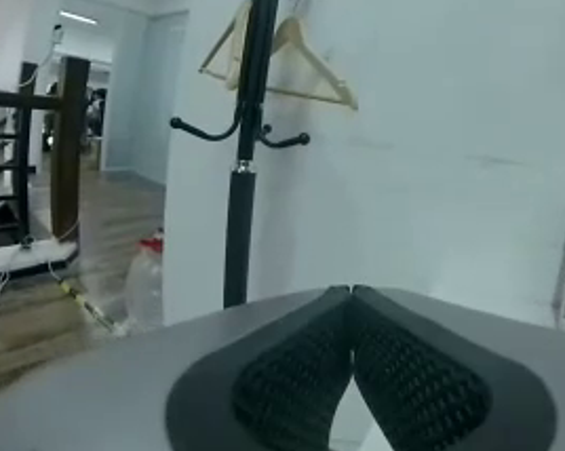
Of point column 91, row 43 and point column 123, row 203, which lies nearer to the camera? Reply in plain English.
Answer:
Point column 123, row 203.
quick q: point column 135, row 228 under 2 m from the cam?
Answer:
no
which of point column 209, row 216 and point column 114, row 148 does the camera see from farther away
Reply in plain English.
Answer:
That's point column 114, row 148.
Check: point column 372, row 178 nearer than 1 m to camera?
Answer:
yes
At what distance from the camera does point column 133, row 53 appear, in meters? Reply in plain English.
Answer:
I'd say 3.66 m.
